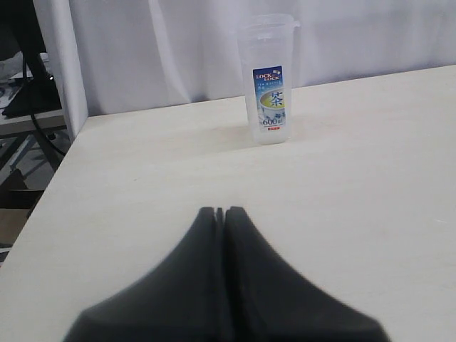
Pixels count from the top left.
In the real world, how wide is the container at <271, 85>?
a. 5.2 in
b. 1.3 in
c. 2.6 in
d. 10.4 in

c

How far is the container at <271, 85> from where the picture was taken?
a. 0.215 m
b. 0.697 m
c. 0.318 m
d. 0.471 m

d

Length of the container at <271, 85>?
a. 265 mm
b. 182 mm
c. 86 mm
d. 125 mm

b

